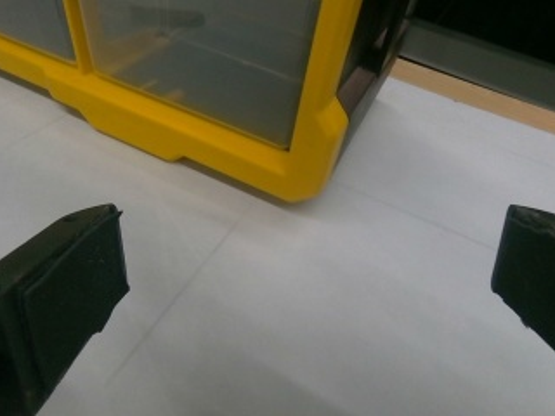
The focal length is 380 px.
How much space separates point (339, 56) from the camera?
129mm

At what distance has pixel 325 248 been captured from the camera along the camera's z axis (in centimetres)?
16.9

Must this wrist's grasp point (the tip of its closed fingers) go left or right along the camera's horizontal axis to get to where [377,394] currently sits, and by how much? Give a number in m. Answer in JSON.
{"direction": "right", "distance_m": 0.025}

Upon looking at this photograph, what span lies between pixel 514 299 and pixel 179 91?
0.15m

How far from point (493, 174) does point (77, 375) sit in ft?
0.78

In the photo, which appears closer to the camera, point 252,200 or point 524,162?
point 252,200

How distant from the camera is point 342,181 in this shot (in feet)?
0.67

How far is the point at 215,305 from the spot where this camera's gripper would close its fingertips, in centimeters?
5.3

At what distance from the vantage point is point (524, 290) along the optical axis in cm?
8.2

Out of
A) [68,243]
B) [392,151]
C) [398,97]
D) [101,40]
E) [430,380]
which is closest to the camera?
[68,243]

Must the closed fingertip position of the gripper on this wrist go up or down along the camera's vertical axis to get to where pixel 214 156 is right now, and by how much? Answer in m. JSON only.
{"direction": "up", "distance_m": 0.030}

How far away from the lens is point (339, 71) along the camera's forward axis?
0.14m

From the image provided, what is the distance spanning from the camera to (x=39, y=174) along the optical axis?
175mm

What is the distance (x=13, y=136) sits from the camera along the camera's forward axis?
0.624 ft

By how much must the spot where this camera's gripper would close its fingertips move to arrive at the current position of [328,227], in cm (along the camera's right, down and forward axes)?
(1.6, 0.3, 6.6)

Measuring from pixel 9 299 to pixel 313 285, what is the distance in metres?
0.12

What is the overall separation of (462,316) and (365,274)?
0.04 meters

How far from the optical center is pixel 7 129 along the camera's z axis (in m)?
0.19

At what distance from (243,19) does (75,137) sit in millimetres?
114

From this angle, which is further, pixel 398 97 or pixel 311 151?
pixel 398 97

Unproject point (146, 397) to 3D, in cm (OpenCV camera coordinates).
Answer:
(-4.1, 5.9, 11.6)

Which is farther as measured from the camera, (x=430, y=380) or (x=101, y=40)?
(x=101, y=40)

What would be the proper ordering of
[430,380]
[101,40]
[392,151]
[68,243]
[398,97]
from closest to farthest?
[68,243], [430,380], [101,40], [392,151], [398,97]

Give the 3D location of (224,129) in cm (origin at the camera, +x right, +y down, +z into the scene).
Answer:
(-2.5, -3.7, 17.6)

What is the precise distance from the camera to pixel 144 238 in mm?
159

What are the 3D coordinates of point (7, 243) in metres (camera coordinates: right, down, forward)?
(-0.106, 0.014, 0.147)

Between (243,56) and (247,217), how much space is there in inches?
2.74
